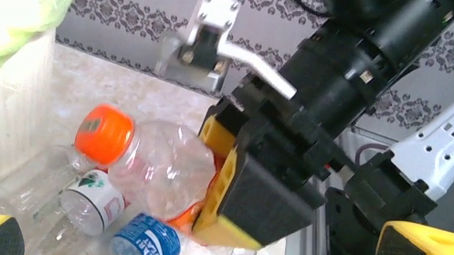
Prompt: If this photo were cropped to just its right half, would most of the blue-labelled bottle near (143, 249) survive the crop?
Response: no

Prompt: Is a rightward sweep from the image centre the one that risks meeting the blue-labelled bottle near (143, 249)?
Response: no

